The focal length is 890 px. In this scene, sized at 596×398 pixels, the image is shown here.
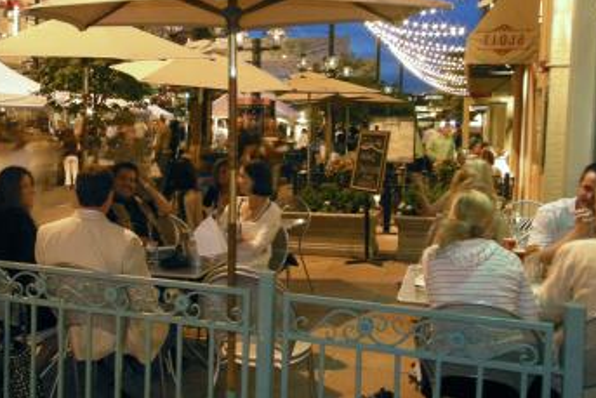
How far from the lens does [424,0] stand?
4.42 metres

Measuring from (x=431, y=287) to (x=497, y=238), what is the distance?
1.20 m

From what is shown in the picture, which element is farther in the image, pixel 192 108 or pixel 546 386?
pixel 192 108

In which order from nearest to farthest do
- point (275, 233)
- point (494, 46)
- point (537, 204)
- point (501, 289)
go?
point (501, 289) < point (275, 233) < point (537, 204) < point (494, 46)

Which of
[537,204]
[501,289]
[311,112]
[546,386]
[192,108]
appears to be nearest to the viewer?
[546,386]

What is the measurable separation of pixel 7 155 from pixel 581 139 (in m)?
5.53

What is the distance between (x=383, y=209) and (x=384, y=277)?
3.72 metres

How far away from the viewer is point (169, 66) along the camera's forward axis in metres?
10.2

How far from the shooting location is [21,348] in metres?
4.77

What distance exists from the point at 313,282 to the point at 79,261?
16.2 ft

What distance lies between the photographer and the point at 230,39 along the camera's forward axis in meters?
4.64

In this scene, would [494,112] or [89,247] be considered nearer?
[89,247]

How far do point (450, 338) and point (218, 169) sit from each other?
487cm

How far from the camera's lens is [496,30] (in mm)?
12971

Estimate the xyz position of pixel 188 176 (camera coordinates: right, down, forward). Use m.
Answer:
(-1.17, -0.24, 9.44)

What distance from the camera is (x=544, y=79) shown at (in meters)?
11.0

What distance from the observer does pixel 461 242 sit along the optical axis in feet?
14.2

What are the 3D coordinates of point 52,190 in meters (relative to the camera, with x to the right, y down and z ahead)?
(-4.84, -0.17, 17.25)

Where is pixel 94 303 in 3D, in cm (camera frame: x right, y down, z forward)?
(-99, 51, 428)

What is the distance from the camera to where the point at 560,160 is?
9951mm

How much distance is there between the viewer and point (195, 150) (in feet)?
45.5

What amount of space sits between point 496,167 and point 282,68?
2855 centimetres

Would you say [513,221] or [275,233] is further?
[513,221]
